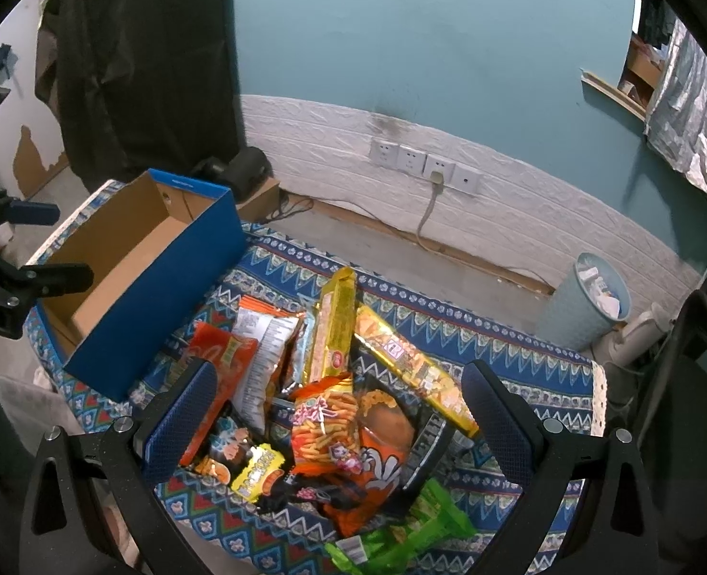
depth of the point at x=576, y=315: 0.631 m
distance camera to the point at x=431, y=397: 0.311 m
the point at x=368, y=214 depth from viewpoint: 1.023 m
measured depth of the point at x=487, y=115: 0.608 m
